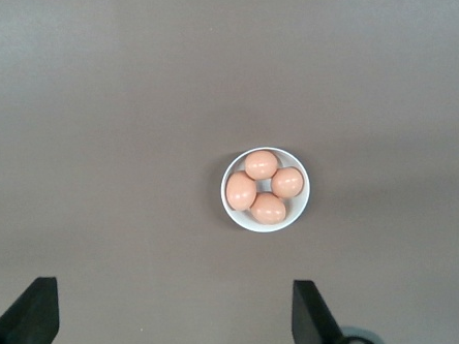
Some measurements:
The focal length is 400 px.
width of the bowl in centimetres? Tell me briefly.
From the image, the width of the bowl is estimated at 12.0 cm.
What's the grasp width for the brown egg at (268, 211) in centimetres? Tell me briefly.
Width-wise, the brown egg at (268, 211) comes in at 4.4 cm.
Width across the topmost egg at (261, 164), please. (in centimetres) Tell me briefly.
Measured across, the topmost egg at (261, 164) comes to 4.2 cm.
